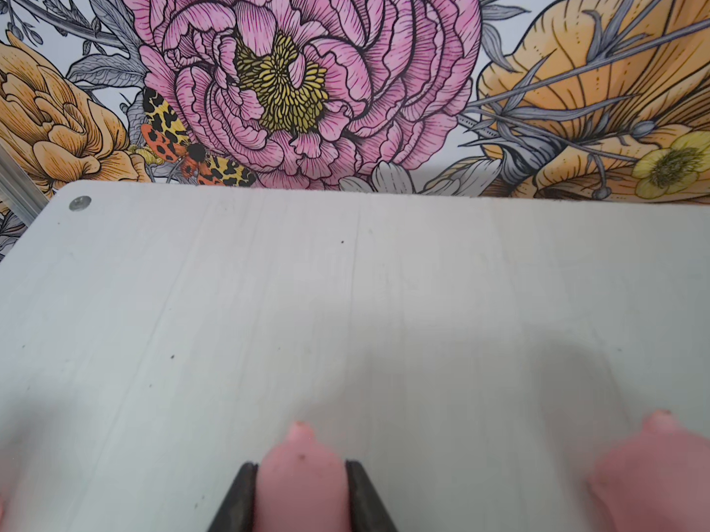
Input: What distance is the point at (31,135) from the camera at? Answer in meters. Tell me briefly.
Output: Depth: 0.427m.
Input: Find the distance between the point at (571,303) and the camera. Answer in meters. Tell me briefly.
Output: Roughly 0.143m.
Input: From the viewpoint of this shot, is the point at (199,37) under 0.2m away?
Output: No
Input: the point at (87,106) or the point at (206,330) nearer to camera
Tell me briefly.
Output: The point at (206,330) is closer.
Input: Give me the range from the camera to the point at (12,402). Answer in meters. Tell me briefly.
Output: Looks like 0.101m.
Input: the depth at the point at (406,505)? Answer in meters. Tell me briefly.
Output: Depth: 0.096m.
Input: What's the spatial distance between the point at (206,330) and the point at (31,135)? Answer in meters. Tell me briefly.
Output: The distance is about 0.551m.
